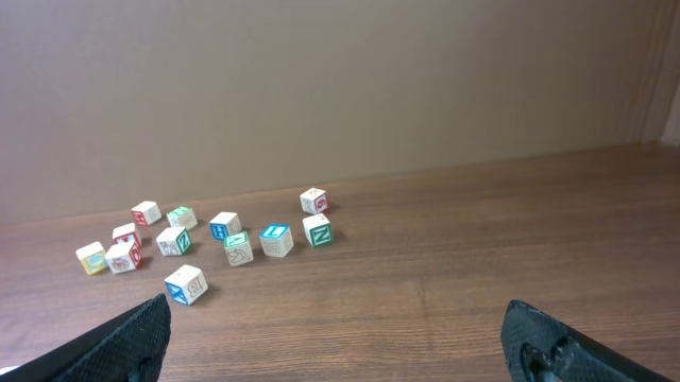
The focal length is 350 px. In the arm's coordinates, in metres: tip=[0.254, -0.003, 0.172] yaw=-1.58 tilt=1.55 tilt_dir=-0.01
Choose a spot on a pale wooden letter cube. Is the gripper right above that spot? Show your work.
Pale wooden letter cube: pixel (274, 237)
Going straight down, the gripper lands: below the image
Error right in the image ≈ -0.104 m
Error up in the image ≈ 0.297 m
Image right, in the arm's axes = (cos(yaw), sin(yaw)) = (cos(-1.58), sin(-1.58)) = (-0.009, -1.000)
Image up, in the arm's axes = (-sin(yaw), cos(yaw)) = (1.000, -0.009)
Move = error right × image right + error up × image up = -0.104 × (-0.009, -1.000) + 0.297 × (1.000, -0.009) = (0.298, 0.101) m
Goal = tip + move = (0.254, -0.003) + (0.298, 0.101) = (0.552, 0.098) m
Length of the move = √(0.298² + 0.101²) = 0.315 m
Lined up (within 0.02 m)? 0.315 ≥ 0.02, so no
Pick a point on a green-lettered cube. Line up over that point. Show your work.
Green-lettered cube: pixel (237, 243)
Going straight down, the gripper lands: below the image
Error right in the image ≈ -0.152 m
Error up in the image ≈ 0.295 m
Image right, in the arm's axes = (cos(yaw), sin(yaw)) = (cos(-1.58), sin(-1.58)) = (-0.009, -1.000)
Image up, in the arm's axes = (-sin(yaw), cos(yaw)) = (1.000, -0.009)
Move = error right × image right + error up × image up = -0.152 × (-0.009, -1.000) + 0.295 × (1.000, -0.009) = (0.296, 0.149) m
Goal = tip + move = (0.254, -0.003) + (0.296, 0.149) = (0.550, 0.146) m
Length of the move = √(0.296² + 0.149²) = 0.331 m
Lined up before moving (within 0.02 m)? 0.331 ≥ 0.02, so no
